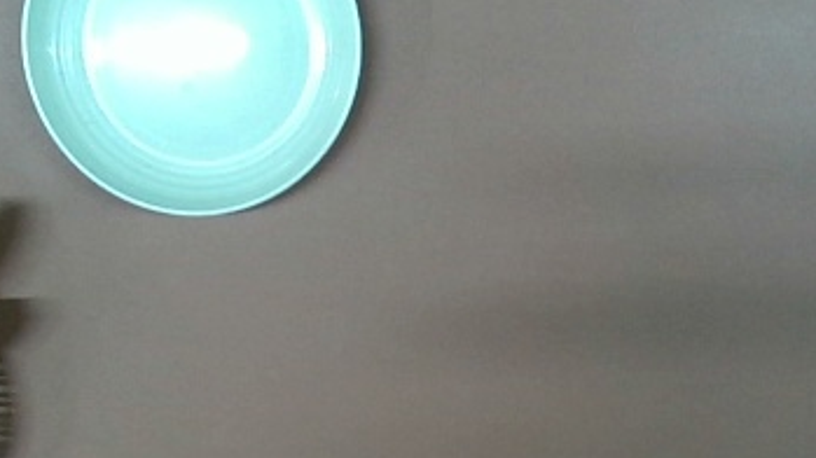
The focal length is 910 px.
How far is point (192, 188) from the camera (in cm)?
55.3
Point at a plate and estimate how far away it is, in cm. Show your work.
Location: (188, 24)
Edges: (22, 40), (358, 40)
Size in the image = 358 - 22 = 336 px
Actual size ≈ 19.7 cm
Depth = focal length × actual size / size in the image = 910 × 19.7 / 336 = 53.4 cm
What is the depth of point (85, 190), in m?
0.57
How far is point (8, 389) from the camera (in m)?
0.59
